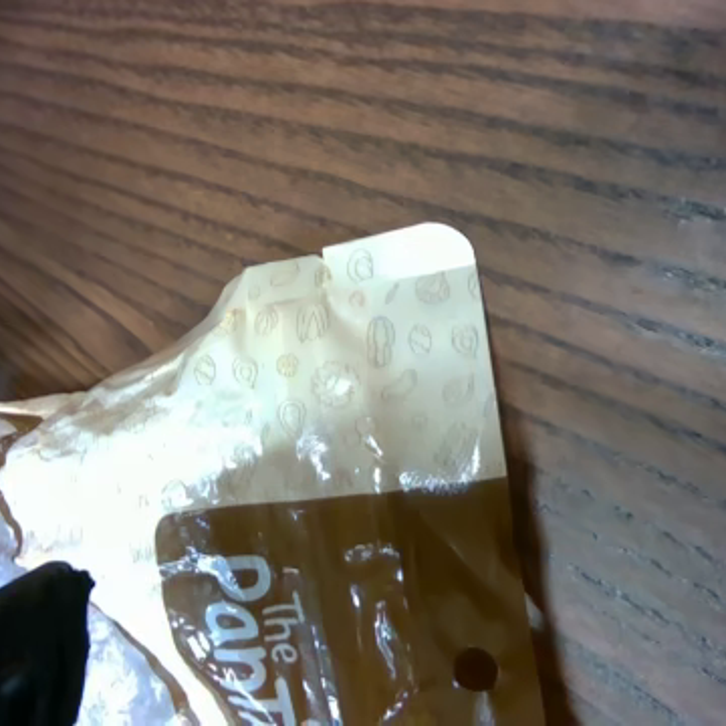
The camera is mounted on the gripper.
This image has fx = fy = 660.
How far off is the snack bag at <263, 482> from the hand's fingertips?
3.8 cm, roughly.
